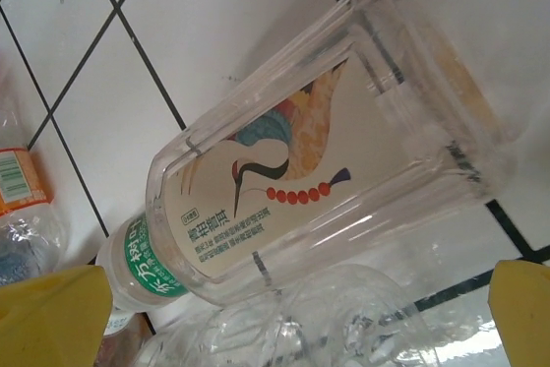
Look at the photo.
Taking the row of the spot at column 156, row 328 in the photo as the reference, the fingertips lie above it.
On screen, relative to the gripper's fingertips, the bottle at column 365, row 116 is higher.
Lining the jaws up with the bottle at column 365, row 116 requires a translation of 14 millimeters to the right and 40 millimeters up.
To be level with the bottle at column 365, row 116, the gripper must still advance 8 millimeters.
